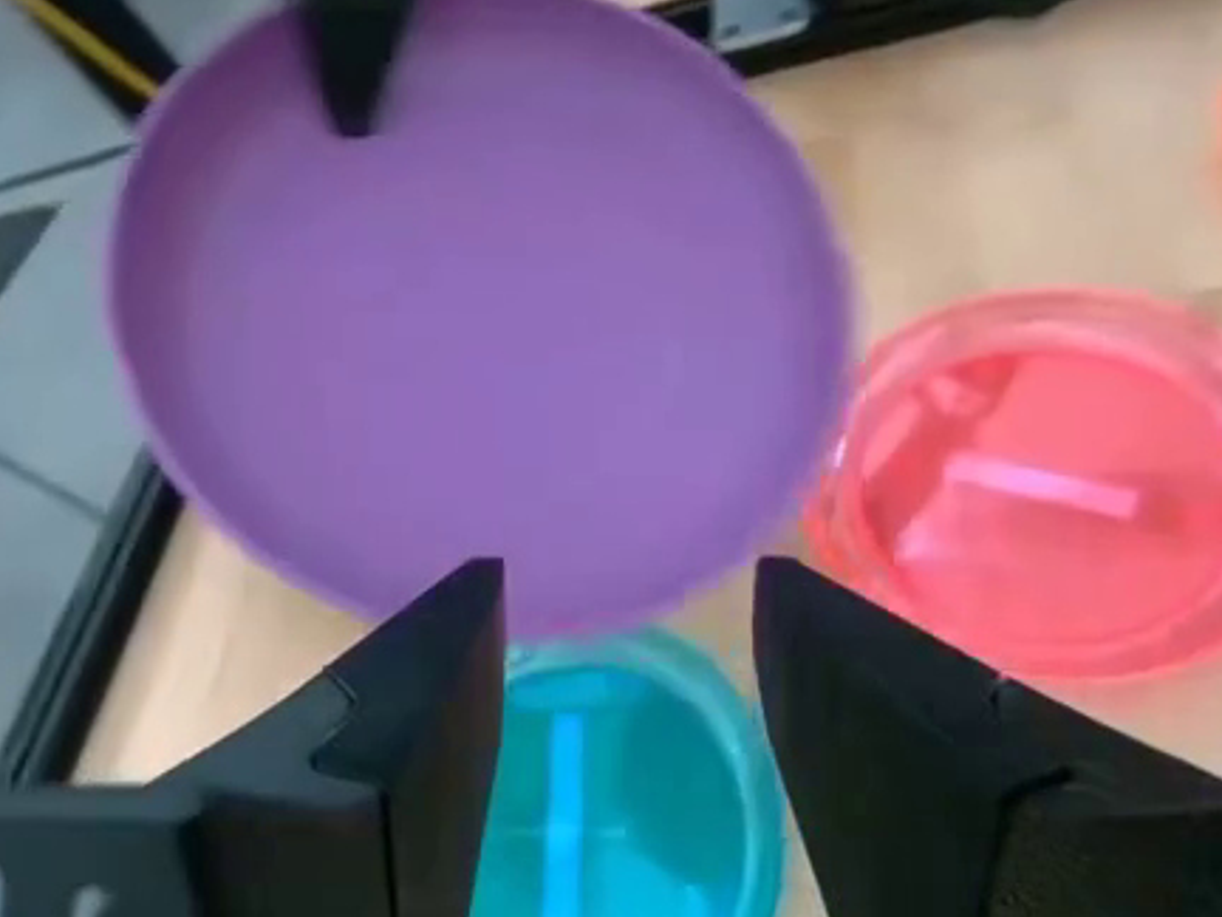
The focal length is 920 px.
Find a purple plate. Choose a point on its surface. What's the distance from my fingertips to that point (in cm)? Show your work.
Where the fingertips would meet: at (641, 611), depth ~ 11.0 cm
Purple plate: at (482, 318), depth ~ 25.7 cm
Forward = object depth - fingertip depth = 25.7 - 11.0 = 14.7 cm
Right of the fingertips ~ -3.1 cm
Down from the fingertips ~ -5.6 cm
Distance = sqrt(forward**2 + right**2 + down**2) = sqrt(14.7**2 + (-3.1)**2 + (-5.6)**2) = 16.0 cm
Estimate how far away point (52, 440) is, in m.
2.262
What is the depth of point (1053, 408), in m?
0.329
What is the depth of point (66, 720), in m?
0.408
